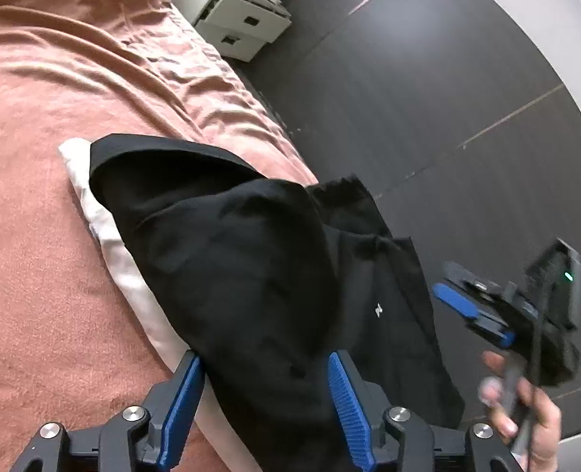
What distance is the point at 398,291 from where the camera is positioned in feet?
0.81

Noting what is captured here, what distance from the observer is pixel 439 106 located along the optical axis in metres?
0.92

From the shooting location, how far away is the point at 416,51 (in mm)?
893

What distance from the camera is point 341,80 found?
109.6 cm

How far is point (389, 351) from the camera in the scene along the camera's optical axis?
0.655 ft

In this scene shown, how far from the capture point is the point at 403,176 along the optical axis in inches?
42.27

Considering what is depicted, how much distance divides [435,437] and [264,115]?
1.366 feet

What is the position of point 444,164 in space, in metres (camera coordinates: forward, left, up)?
(0.969, -0.565, 0.276)

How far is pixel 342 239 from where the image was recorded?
0.23m

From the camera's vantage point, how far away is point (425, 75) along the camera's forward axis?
0.91 meters

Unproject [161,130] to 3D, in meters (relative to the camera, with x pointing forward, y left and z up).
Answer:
(0.259, 0.123, 0.108)

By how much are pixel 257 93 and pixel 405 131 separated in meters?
0.69

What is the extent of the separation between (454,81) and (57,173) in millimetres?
1157

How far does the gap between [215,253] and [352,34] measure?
1.26 m

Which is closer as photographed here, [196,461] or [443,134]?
[196,461]

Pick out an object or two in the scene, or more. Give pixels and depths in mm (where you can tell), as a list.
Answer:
- black garment (243, 282): 116 mm
- cream pillow (128, 267)

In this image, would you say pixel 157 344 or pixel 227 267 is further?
pixel 157 344

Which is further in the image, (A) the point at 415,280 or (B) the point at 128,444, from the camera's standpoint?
(A) the point at 415,280
